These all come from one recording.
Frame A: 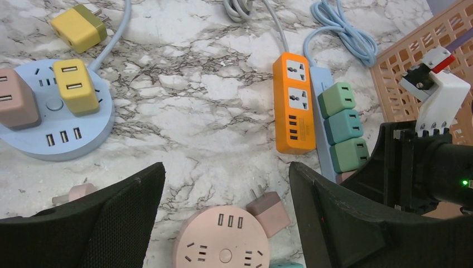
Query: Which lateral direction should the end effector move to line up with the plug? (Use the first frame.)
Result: left
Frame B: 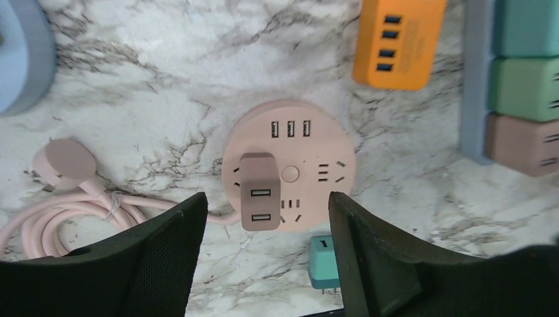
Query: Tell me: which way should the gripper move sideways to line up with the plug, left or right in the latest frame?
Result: right
